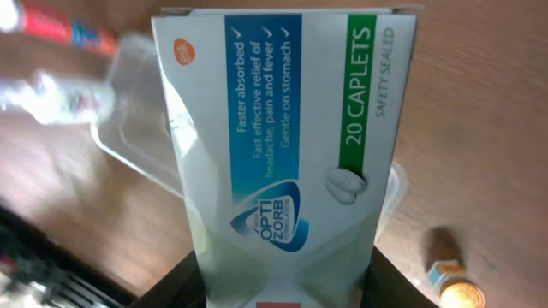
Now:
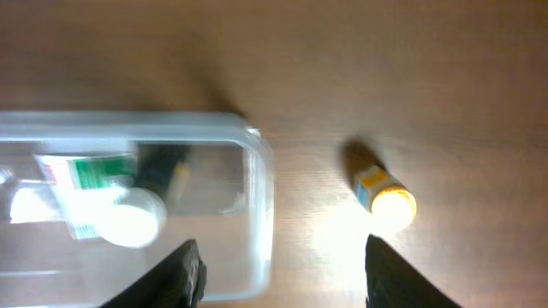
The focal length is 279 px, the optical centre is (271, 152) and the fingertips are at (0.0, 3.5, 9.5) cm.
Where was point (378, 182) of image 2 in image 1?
[455, 273]
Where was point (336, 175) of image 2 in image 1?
[417, 252]
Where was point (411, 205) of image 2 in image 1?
[475, 305]
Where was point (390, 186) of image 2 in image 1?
[464, 281]
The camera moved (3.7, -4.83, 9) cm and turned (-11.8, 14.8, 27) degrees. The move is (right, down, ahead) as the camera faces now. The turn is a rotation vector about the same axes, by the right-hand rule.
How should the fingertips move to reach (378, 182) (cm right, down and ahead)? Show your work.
Same point in image 1: (455, 273)
Lens distortion: small
Without the rotation = (455, 273) rotated by (11.8, -14.8, -27) degrees = (379, 136)
Disparity in y = 136 - 182 = -46 px
Pixels from centre = 136 - 152 = -16 px
Depth = (focal length * move down - pixels from centre * move ahead) / disparity = (279 * (-4.83) - (-16) * 9) / (-46) = (-1347.57 - (-144)) / (-46) = -1203.57 / (-46) = 26.2 cm
Right of the camera = (x - centre x) * depth / focal length = (378 - 271) * 26.2 / 279 = 10.0 cm
Down from the camera = (y - centre y) * depth / focal length = (182 - 152) * 26.2 / 279 = 2.8 cm
From the fingertips = (right, down, depth) - fingertips = (10.0, 2.8, 26.2) - (0.0, 3.5, 9.5) = (10.0, -0.7, 16.7) cm
Between the fingers? no
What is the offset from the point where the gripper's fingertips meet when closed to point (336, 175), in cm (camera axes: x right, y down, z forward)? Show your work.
Same point in image 1: (417, 252)
Lens distortion: small
Without the rotation = (417, 252) rotated by (11.8, -14.8, -27) degrees = (346, 135)
Disparity in y = 135 - 175 = -40 px
Pixels from centre = 135 - 152 = -17 px
Depth = (focal length * move down - pixels from centre * move ahead) / disparity = (279 * (-4.83) - (-17) * 9) / (-40) = (-1347.57 - (-153)) / (-40) = -1194.57 / (-40) = 29.9 cm
Right of the camera = (x - centre x) * depth / focal length = (336 - 271) * 29.9 / 279 = 7.0 cm
Down from the camera = (y - centre y) * depth / focal length = (175 - 152) * 29.9 / 279 = 2.5 cm
From the fingertips = (right, down, depth) - fingertips = (7.0, 2.5, 29.9) - (0.0, 3.5, 9.5) = (7.0, -1.0, 20.4) cm
Between the fingers? no
